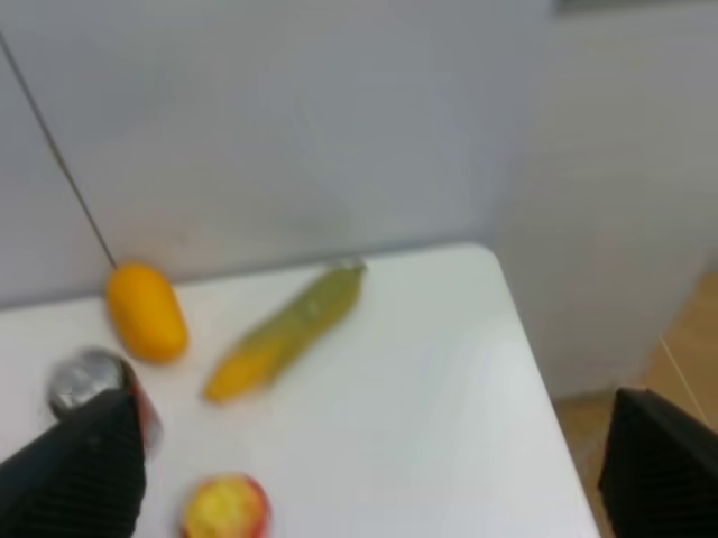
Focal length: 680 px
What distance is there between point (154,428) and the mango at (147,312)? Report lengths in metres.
Approx. 0.10 m

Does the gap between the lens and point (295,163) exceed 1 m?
No

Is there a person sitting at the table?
No, there is nobody at the table.

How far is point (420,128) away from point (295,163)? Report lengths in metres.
Approx. 0.11 m

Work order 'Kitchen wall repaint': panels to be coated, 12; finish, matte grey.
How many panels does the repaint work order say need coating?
12 panels

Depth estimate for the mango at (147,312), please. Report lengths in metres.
Approx. 0.61 m

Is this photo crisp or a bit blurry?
The whole photo is rather blurry.

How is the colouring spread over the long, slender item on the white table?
Green fading to yellow

